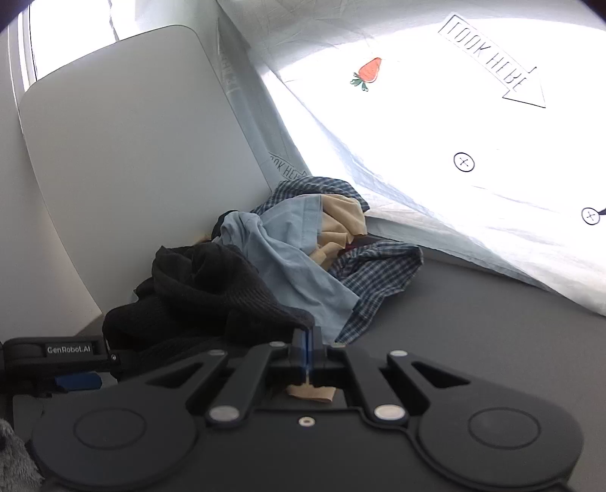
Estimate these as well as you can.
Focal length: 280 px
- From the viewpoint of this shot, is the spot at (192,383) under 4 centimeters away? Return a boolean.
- False
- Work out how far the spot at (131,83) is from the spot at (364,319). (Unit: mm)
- About 582 millimeters.
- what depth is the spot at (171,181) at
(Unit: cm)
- About 45.3 centimeters.
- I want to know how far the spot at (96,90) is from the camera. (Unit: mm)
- About 320 millimeters.
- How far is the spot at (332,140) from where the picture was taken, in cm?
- About 45.5 centimeters.
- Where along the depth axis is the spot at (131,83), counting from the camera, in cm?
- About 36.2 centimeters.
